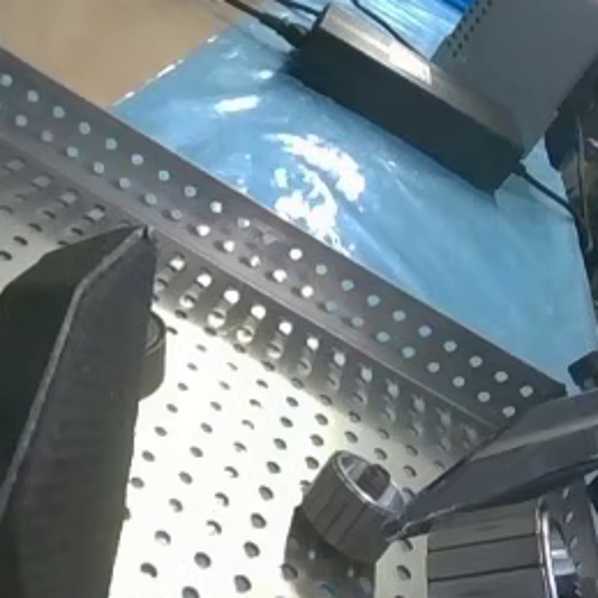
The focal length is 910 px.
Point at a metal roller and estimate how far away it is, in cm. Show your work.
Pixel: (352, 499)
Endpoints: (331, 545), (378, 468)
Span in the image = sqrt((378 - 331)**2 + (545 - 468)**2) = 90 px
Real span ~ 3.1 cm
Depth = focal length * real span / span in the image = 910 * 3.1 / 90 = 31.3 cm
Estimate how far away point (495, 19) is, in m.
0.849
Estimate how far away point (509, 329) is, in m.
0.534
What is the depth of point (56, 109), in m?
0.430
